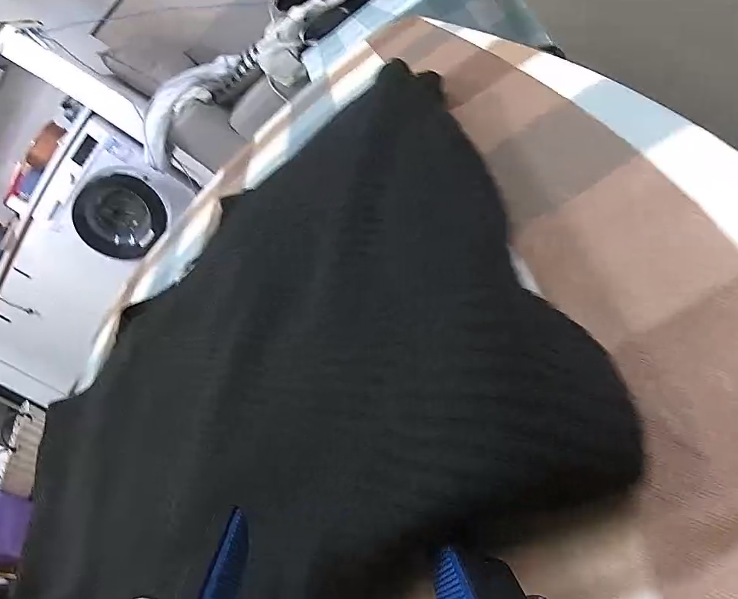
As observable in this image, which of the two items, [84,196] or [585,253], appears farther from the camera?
[84,196]

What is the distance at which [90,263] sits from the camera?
8.919 ft

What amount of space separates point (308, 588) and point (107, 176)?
8.931 ft

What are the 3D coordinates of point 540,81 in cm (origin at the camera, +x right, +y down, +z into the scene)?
(9.4, -12.5, 22.7)

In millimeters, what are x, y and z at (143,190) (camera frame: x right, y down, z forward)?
(-1219, -665, 2361)

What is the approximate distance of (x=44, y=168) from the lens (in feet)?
7.819

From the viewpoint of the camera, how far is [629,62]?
0.284 metres

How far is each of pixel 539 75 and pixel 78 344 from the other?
369.1 cm

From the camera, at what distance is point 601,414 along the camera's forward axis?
0.100 metres

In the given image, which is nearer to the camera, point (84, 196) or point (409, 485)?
point (409, 485)

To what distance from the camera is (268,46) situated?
5.540ft

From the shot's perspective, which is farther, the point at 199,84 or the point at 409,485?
the point at 199,84

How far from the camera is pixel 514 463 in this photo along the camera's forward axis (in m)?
0.100

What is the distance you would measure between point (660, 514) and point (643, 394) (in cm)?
3.2

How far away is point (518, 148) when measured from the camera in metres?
0.204

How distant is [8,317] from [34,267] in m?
0.575

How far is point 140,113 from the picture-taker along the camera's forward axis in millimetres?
2278

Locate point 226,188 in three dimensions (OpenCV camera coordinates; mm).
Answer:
(-176, -148, 572)

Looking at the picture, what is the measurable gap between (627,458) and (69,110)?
3.100 metres

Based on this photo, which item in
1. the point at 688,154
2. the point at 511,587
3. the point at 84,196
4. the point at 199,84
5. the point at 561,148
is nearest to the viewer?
the point at 511,587

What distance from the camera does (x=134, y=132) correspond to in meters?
2.338

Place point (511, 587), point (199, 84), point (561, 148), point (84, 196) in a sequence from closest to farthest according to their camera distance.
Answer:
1. point (511, 587)
2. point (561, 148)
3. point (199, 84)
4. point (84, 196)

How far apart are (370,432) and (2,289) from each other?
11.947ft
